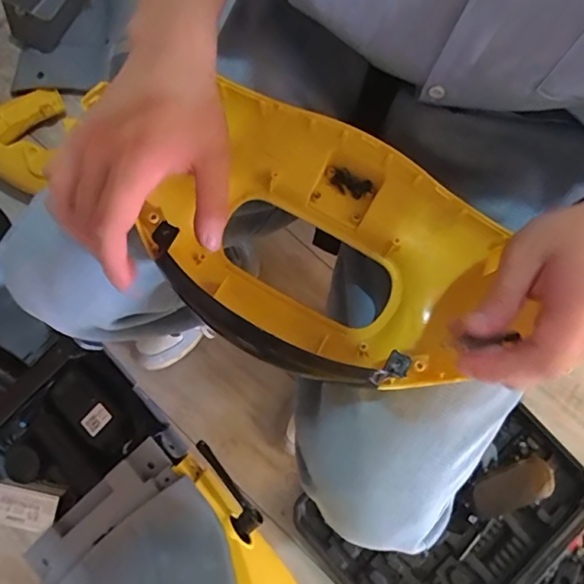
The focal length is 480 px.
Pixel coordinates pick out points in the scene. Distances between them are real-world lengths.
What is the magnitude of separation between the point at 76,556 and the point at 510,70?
0.660m

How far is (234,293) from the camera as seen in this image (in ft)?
1.209

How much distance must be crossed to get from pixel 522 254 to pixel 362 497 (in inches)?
7.62

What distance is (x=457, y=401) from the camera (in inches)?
13.68

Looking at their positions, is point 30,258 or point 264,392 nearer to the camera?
point 30,258

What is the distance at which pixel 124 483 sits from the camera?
566 millimetres

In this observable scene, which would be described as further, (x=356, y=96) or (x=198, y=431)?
(x=198, y=431)

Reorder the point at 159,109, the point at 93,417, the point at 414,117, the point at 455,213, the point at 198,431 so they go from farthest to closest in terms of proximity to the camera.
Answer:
the point at 198,431, the point at 93,417, the point at 414,117, the point at 455,213, the point at 159,109

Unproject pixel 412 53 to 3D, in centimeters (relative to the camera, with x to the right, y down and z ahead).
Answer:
(9.0, -17.8, 36.1)

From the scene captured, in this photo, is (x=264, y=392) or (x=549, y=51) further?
(x=264, y=392)

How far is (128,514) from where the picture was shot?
1.838ft

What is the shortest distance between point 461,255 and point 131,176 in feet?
0.790

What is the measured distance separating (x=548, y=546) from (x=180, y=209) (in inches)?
30.82

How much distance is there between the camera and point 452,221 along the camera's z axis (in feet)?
1.173

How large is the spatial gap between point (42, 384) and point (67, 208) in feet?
1.314

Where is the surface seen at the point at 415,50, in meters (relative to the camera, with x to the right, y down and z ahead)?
(0.092, -0.179, 0.359)

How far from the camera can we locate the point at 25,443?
0.621 meters

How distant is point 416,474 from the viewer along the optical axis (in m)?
0.336

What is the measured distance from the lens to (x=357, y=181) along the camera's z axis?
0.380 m

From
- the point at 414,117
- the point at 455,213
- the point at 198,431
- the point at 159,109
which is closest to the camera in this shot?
the point at 159,109

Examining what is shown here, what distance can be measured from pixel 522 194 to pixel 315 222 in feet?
0.541

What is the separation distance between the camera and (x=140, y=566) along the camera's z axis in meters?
0.528

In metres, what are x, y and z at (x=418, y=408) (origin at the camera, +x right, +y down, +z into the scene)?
(0.091, 0.084, 0.348)
